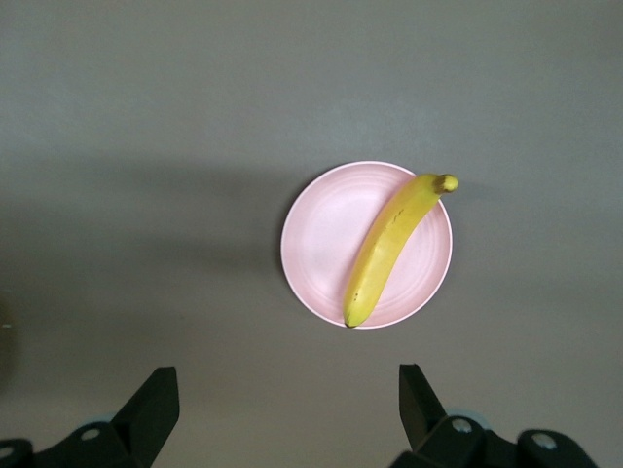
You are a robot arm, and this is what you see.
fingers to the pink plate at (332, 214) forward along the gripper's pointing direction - 27.8 cm
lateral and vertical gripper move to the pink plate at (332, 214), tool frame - right by 3.5 cm / up by 5.2 cm
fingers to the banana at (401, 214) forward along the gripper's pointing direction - 24.1 cm
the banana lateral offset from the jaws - right by 10.6 cm
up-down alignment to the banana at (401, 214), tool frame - up by 5.4 cm
